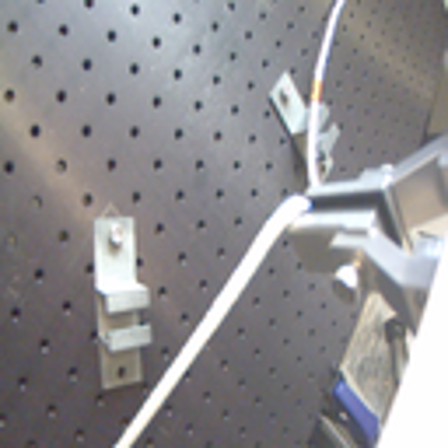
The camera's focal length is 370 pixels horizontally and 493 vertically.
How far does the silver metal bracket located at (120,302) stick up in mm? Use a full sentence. The silver metal bracket located at (120,302) stands 28 mm high.
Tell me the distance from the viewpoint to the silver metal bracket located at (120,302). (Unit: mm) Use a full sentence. The silver metal bracket located at (120,302) lies at roughly 217 mm from the camera.
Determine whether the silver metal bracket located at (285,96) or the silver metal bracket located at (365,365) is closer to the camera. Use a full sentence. In the comparison between the silver metal bracket located at (285,96) and the silver metal bracket located at (365,365), the closer to the camera is the silver metal bracket located at (285,96).
